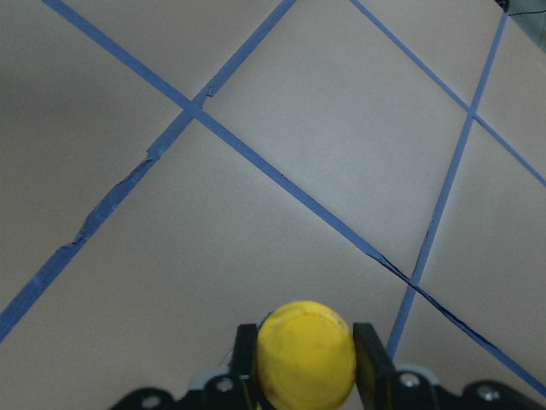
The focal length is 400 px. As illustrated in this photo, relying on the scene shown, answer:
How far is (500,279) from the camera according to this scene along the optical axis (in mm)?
403

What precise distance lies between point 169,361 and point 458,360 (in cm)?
25.2

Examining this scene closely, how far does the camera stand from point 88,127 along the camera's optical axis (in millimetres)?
267

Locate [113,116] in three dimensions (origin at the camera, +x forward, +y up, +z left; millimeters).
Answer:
(276, 62, 112)

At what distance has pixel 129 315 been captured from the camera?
246 mm

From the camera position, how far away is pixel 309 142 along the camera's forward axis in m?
0.345

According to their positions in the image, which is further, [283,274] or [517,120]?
[517,120]

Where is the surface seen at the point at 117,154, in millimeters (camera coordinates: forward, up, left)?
(270, 35, 107)

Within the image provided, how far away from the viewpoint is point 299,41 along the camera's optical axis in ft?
1.230

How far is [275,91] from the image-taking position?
345 millimetres

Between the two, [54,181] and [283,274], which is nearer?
[54,181]

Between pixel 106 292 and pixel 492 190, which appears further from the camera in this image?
pixel 492 190

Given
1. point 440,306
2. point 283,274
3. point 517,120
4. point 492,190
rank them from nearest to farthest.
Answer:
1. point 283,274
2. point 440,306
3. point 492,190
4. point 517,120

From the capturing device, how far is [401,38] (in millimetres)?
444

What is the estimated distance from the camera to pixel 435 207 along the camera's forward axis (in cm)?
39.2

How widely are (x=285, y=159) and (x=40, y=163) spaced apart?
0.578 feet

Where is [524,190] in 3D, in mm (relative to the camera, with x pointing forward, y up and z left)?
(466, 17, -294)

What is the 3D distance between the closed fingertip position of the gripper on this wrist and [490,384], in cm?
7.2

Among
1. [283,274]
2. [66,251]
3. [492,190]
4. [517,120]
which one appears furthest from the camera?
[517,120]

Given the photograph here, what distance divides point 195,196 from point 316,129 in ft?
0.426

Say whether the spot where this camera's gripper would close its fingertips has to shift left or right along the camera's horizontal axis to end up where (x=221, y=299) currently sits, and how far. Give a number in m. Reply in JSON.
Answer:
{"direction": "left", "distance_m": 0.049}

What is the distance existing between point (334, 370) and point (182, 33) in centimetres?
28.1

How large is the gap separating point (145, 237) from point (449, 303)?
274 mm

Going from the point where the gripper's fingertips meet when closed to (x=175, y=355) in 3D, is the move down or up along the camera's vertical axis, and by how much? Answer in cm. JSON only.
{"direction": "down", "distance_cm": 3.8}

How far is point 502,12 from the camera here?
562mm

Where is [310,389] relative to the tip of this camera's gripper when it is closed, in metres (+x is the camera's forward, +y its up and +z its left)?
(-0.020, -0.008, -0.001)

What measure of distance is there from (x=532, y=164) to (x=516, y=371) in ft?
0.830
